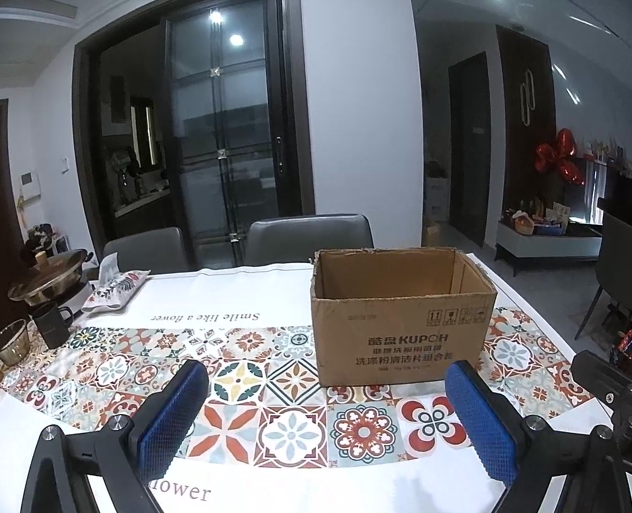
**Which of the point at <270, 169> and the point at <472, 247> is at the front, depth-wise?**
point at <270, 169>

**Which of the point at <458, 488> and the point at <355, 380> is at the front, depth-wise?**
point at <458, 488>

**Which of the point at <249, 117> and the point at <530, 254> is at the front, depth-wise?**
point at <249, 117>

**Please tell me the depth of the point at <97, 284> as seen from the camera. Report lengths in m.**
0.69

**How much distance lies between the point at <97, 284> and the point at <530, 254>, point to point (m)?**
2.79

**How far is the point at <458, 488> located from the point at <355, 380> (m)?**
0.20

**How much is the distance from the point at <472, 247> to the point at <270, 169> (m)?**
2.25

